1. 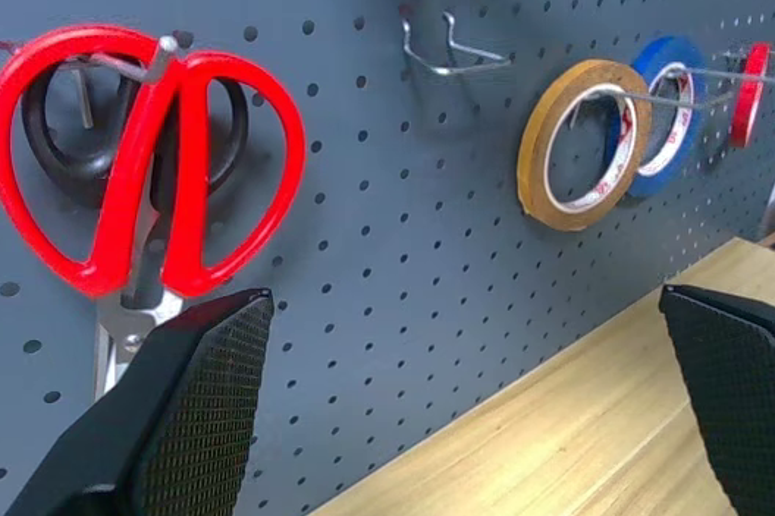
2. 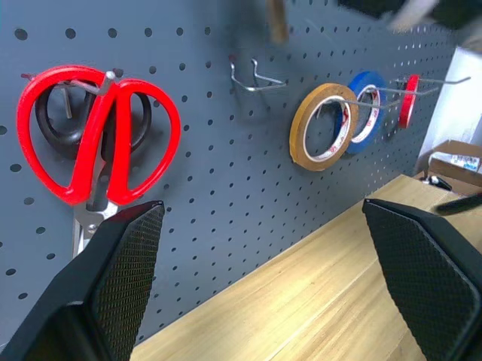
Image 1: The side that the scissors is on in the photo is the left.
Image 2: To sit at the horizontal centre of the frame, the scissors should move right.
